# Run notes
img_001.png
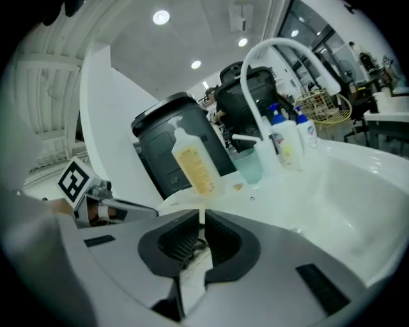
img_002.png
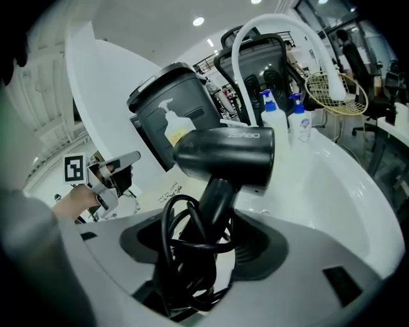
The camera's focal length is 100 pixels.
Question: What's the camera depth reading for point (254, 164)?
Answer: Approx. 83 mm

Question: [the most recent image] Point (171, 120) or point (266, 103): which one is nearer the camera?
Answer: Point (266, 103)

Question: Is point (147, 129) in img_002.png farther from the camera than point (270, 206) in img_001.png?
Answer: Yes

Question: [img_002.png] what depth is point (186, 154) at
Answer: Approx. 114 mm

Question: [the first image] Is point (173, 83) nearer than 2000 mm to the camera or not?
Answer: No

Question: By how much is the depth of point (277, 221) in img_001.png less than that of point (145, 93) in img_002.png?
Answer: 219 mm

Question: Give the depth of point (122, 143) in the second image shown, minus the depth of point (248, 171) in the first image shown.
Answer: 186 mm

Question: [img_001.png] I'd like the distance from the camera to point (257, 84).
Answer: Approx. 569 mm

